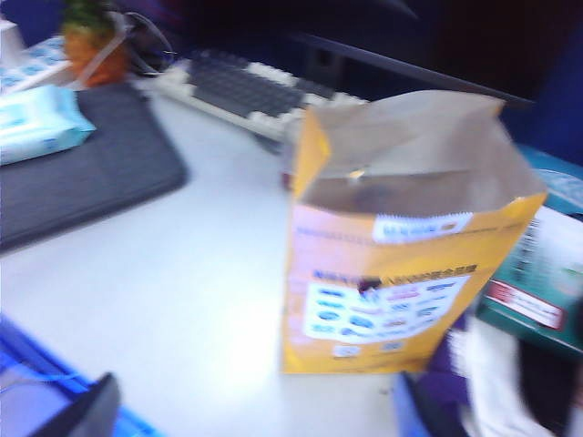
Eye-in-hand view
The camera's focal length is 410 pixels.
Okay, the spot at pixel (567, 394) versus the yellow paper bag at (401, 247): which one's closer to the camera?

Should be the yellow paper bag at (401, 247).

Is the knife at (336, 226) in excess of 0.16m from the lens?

I'd need a view that shows the knife, and this one doesn't.

